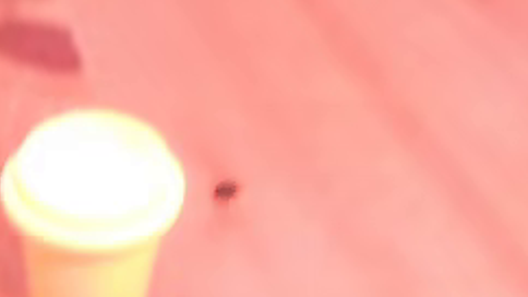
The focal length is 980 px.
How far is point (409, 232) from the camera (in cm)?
25.1
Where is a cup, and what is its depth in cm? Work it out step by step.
Pixel: (92, 184)
Opposite edges: (2, 197), (156, 254)
Size in pixels = √((156 − 2)² + (254 − 197)²) = 164 px
Physical size ≈ 3.2 cm
Distance from the camera = focal length × physical size ÷ size in pixels = 980 × 3.2 ÷ 164 = 19.1 cm
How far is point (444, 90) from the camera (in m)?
0.30
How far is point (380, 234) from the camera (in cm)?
25.0
